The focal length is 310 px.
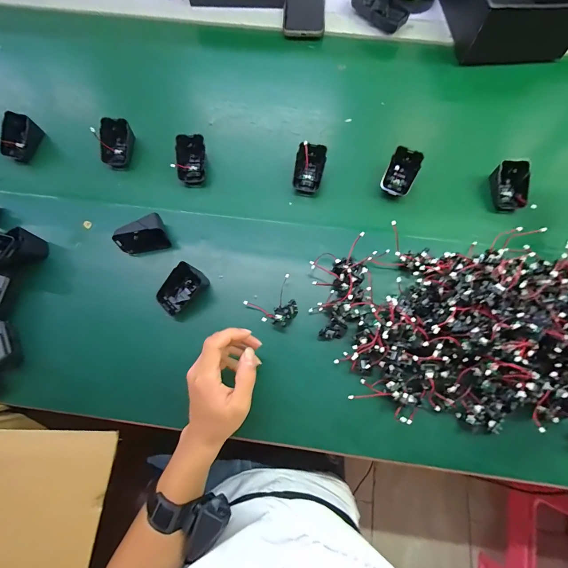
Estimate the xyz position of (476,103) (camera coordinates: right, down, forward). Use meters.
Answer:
(0.425, -0.397, 0.689)

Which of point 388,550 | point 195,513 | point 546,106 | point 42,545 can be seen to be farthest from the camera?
point 388,550

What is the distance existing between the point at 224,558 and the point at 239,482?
0.114 m

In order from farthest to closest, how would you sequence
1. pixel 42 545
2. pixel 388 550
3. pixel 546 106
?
pixel 388 550 > pixel 546 106 > pixel 42 545

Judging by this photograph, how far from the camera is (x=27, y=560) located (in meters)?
0.391

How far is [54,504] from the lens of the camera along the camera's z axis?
1.348 feet

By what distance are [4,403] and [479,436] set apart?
615 mm

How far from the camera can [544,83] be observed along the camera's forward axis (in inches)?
24.79

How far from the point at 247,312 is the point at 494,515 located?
1107mm

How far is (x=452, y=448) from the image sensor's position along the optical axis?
38.8cm

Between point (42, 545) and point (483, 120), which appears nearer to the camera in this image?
point (42, 545)

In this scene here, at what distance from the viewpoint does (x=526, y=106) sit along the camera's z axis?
2.181ft

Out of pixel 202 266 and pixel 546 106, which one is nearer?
pixel 202 266

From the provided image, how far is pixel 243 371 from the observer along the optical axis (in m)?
0.336

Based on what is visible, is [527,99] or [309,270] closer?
[309,270]

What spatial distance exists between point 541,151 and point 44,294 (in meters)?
1.017

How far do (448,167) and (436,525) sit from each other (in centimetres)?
108.2

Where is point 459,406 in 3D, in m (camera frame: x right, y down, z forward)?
(0.218, 0.152, 0.388)

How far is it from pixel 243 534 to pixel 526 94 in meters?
0.927

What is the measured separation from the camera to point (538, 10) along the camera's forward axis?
0.487 metres

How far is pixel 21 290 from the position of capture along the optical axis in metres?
0.441

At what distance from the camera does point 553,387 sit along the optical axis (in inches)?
14.01

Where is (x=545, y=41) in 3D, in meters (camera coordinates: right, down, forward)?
(0.437, -0.405, 0.523)
